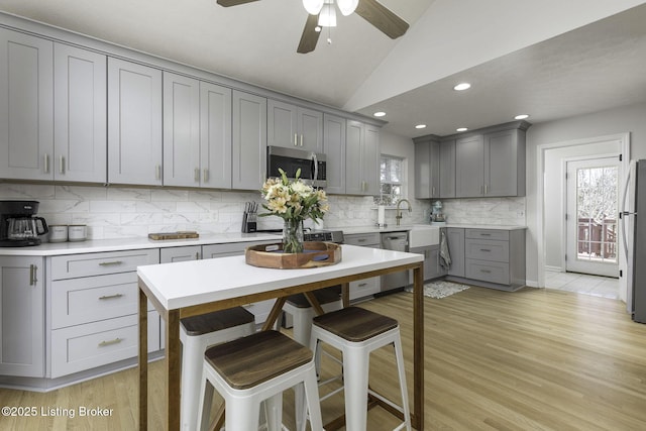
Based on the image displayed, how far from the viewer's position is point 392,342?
1.48 meters

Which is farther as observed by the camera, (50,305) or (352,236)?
(352,236)

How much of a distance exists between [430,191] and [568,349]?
323cm

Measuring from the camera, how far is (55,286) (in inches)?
78.1

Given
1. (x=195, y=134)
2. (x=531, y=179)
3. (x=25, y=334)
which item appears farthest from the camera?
(x=531, y=179)

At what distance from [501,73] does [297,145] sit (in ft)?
6.98

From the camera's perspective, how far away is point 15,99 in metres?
2.07

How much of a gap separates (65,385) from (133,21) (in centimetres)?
270

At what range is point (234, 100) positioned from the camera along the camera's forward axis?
3.04m

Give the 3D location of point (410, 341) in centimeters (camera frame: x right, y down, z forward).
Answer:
(76, 110, 267)

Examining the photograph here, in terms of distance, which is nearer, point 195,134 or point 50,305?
point 50,305

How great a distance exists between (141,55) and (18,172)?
1.25 meters

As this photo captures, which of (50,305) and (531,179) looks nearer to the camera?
(50,305)

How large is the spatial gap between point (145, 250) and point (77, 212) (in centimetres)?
82

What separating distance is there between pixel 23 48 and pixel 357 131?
10.8 feet

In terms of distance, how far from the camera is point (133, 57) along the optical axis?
248 cm

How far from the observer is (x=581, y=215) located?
5.43m

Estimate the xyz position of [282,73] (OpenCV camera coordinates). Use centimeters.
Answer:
(-44, -153, 329)

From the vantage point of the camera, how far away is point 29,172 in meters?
2.13

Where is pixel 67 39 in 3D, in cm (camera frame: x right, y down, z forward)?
(-185, -127, 222)

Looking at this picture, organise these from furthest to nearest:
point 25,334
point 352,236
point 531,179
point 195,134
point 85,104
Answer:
1. point 531,179
2. point 352,236
3. point 195,134
4. point 85,104
5. point 25,334

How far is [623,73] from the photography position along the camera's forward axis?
2.86m

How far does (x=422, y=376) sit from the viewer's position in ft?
5.35
